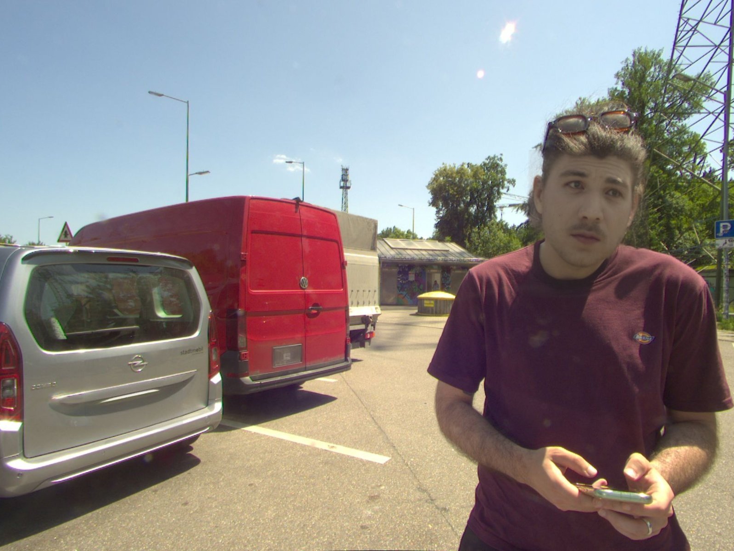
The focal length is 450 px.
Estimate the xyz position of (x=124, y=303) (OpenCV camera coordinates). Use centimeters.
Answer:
(-191, 20, 340)

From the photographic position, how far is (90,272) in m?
3.18

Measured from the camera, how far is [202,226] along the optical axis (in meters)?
5.35

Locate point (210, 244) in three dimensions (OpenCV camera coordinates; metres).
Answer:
(-1.94, -0.35, 5.24)

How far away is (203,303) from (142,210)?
3.20 metres

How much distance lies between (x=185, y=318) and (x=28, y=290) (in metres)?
1.21

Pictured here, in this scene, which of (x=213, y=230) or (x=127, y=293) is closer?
(x=127, y=293)

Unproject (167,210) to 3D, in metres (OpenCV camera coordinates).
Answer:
(-2.74, -0.81, 5.89)

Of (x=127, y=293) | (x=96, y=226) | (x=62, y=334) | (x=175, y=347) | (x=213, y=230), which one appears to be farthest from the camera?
(x=96, y=226)

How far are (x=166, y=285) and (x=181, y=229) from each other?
2185 mm

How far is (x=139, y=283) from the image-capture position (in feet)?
13.6

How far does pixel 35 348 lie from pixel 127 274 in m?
0.76

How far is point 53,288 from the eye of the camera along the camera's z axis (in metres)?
3.14

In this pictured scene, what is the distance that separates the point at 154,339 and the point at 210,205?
7.43 ft

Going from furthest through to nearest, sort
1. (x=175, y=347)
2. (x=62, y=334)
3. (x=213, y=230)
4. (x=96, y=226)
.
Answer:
(x=96, y=226) > (x=213, y=230) > (x=175, y=347) > (x=62, y=334)

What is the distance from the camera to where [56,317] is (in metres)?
3.12

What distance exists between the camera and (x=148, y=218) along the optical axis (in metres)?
6.17

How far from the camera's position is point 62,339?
9.88 feet

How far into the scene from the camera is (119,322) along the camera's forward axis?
3.25 metres

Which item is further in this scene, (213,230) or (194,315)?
(213,230)

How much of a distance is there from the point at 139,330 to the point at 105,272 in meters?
0.47

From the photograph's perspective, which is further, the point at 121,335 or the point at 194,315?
the point at 194,315

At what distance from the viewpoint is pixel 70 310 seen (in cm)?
308
